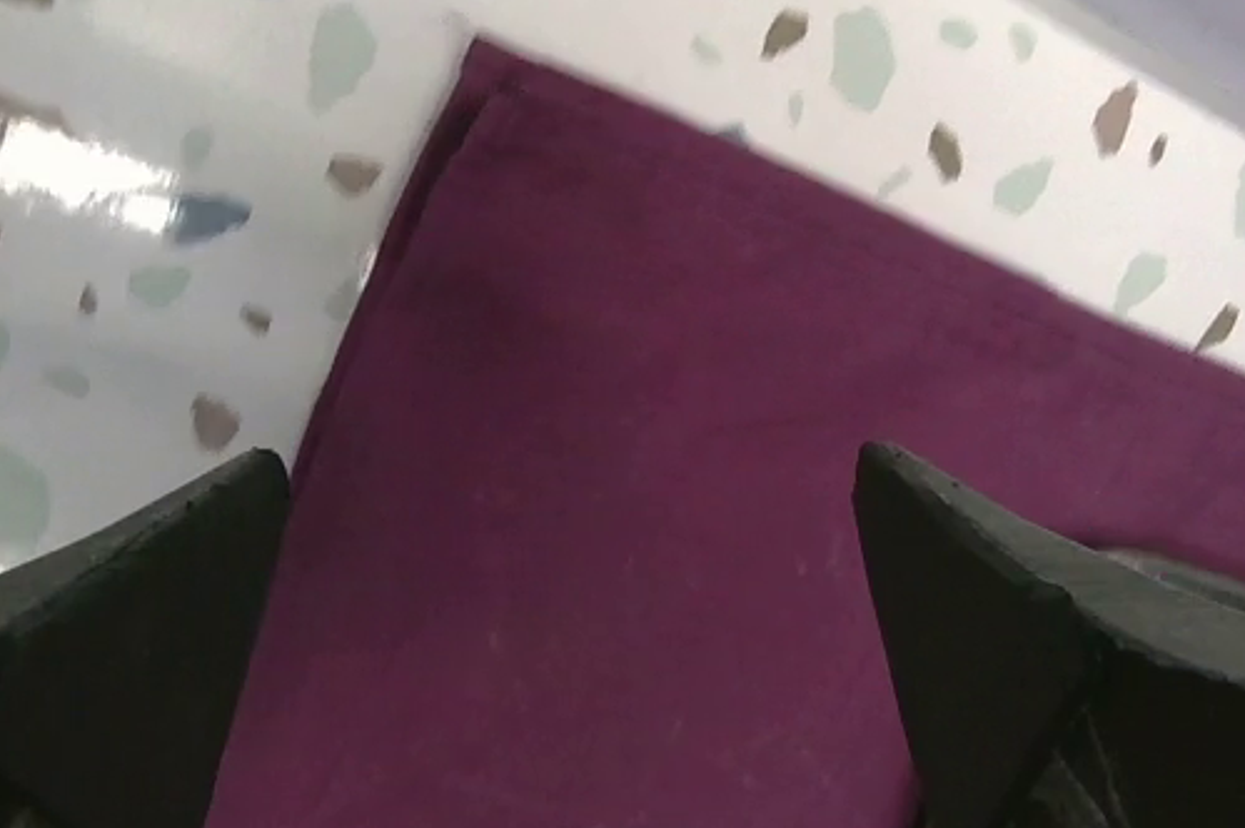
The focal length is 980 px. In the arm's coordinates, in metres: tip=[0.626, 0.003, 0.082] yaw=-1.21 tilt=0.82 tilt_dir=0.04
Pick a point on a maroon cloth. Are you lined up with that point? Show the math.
Maroon cloth: at (567, 654)
Spot straight below the gripper: (488, 394)
Error right in the image: about 0.018 m
Error up in the image: about -0.059 m
Image right, in the arm's axes = (cos(yaw), sin(yaw)) = (cos(-1.21), sin(-1.21)) = (0.353, -0.936)
Image up, in the arm's axes = (-sin(yaw), cos(yaw)) = (0.936, 0.353)
Move = error right * image right + error up * image up = 0.018 * (0.353, -0.936) + (-0.059) * (0.936, 0.353) = (-0.049, -0.038) m
Goal = tip + move = (0.626, 0.003) + (-0.049, -0.038) = (0.577, -0.035) m
Distance to move = sqrt((-0.049)^2 + (-0.038)^2) = 0.062 m
Lined up (within 0.02 m)? 0.062 >= 0.02, so no
